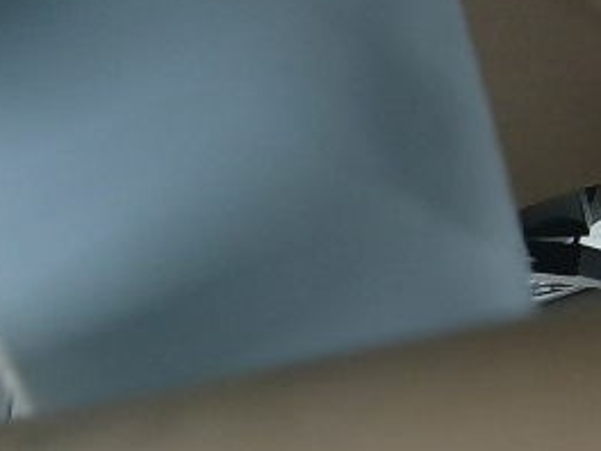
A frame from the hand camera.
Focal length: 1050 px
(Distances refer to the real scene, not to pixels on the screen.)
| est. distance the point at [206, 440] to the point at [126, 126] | 2 inches |
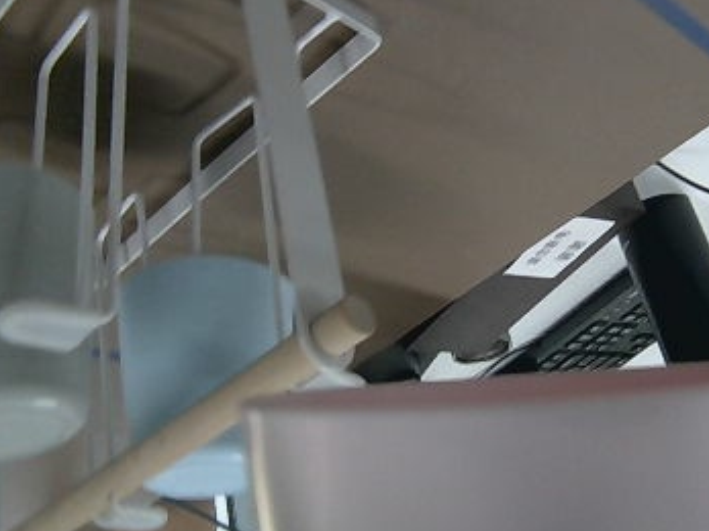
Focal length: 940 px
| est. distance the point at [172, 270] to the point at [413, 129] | 6 inches |
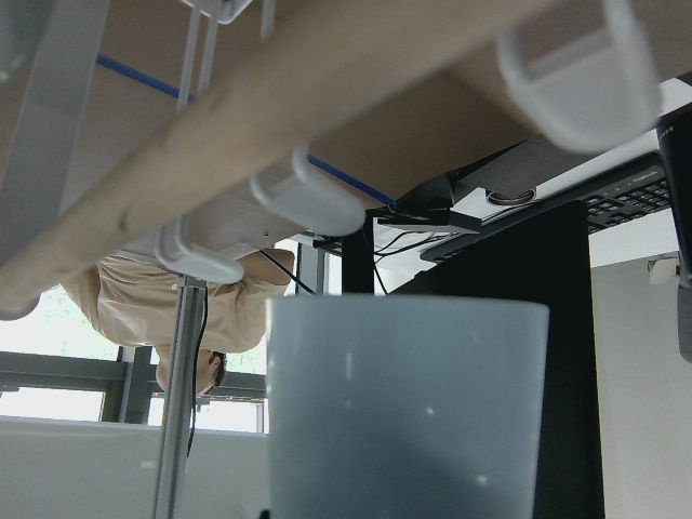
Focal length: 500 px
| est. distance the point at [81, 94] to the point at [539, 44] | 9 inches |
